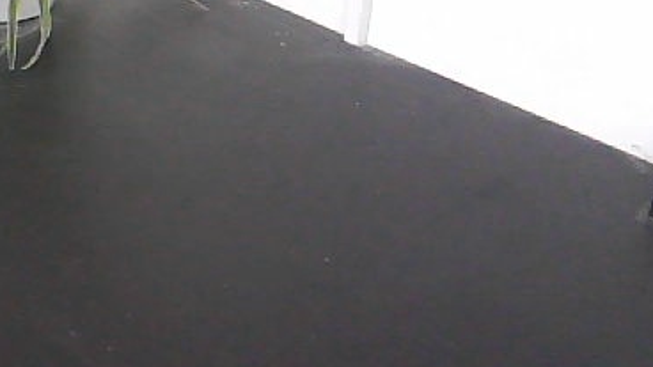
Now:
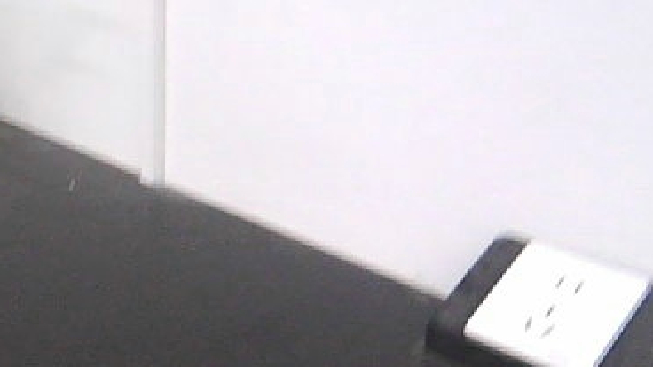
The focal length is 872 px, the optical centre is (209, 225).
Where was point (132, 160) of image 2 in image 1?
[334, 19]
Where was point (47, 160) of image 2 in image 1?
[251, 17]
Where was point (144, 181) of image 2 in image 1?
[349, 41]
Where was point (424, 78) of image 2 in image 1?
out of view
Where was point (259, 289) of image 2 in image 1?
[483, 153]
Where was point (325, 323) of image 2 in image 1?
[550, 187]
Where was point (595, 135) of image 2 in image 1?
out of view
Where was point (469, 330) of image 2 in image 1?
out of view
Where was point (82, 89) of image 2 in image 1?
out of view
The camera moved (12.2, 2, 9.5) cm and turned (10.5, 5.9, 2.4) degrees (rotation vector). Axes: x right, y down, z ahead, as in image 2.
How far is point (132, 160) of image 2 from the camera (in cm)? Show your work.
In image 1: (334, 19)
Lens distortion: small
With the camera's turn undone = (334, 19) rotated by (-10.5, -5.9, -2.4) degrees = (236, 181)
Parallax in x = 236 - 132 = 104 px
Pixels from centre = 236 - 209 = 27 px
Depth = (focal length × move right - pixels from centre × move ahead) / parallax = (872 × 12.2 - 27 × 9.5) / 104 = (10638.4 - 256.5) / 104 = 10381.9 / 104 = 99.8 cm
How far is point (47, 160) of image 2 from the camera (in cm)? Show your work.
In image 1: (251, 17)
Lens distortion: small
With the camera's turn undone = (251, 17) rotated by (-10.5, -5.9, -2.4) degrees = (156, 181)
Parallax in x = 156 - 47 = 109 px
Pixels from centre = 156 - 209 = -53 px
Depth = (focal length × move right - pixels from centre × move ahead) / parallax = (872 × 12.2 - (-53) × 9.5) / 109 = (10638.4 - (-503.5)) / 109 = 11141.9 / 109 = 102.2 cm
